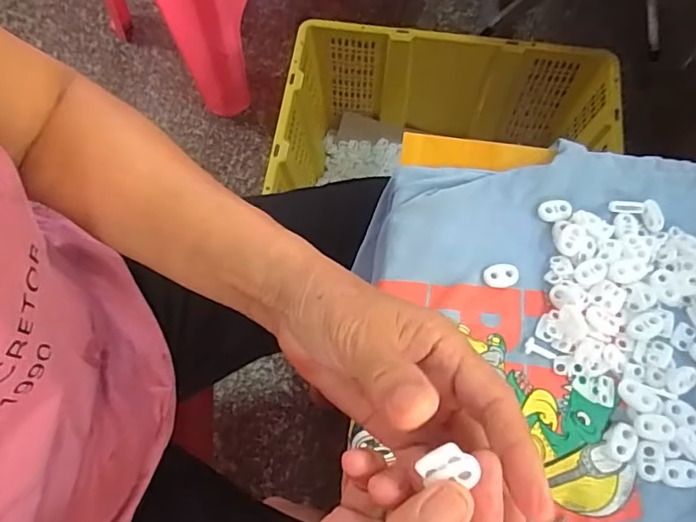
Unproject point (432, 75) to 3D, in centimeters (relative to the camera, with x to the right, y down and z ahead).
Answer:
(13.4, -29.3, 84.4)

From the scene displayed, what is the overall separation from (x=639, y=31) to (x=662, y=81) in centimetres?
14.3

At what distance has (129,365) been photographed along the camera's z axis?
1.289 feet

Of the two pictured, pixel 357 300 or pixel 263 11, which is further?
pixel 263 11

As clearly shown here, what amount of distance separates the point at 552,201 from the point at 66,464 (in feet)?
1.17

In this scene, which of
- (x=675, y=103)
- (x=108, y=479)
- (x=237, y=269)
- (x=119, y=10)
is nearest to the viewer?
(x=237, y=269)

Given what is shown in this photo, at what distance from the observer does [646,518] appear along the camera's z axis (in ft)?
1.00

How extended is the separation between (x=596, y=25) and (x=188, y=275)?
115.9 centimetres

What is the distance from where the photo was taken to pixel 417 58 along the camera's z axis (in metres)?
0.82

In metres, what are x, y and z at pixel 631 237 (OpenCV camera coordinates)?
(0.189, -0.016, 0.355)

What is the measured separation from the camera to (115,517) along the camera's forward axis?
0.38 meters

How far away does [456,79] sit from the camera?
2.752ft

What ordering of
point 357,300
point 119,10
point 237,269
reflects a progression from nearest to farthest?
point 357,300, point 237,269, point 119,10

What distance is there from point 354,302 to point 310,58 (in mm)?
660

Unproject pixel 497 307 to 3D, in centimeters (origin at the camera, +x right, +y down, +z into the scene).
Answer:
(9.8, 3.0, 35.0)

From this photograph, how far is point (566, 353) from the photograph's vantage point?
33.6cm

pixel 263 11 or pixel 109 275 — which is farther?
pixel 263 11

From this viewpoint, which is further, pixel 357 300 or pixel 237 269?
pixel 237 269

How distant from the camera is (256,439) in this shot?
0.83 metres

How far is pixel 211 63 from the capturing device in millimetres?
925

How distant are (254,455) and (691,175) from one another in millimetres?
693

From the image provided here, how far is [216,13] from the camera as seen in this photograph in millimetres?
852

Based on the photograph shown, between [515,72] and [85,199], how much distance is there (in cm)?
69.9
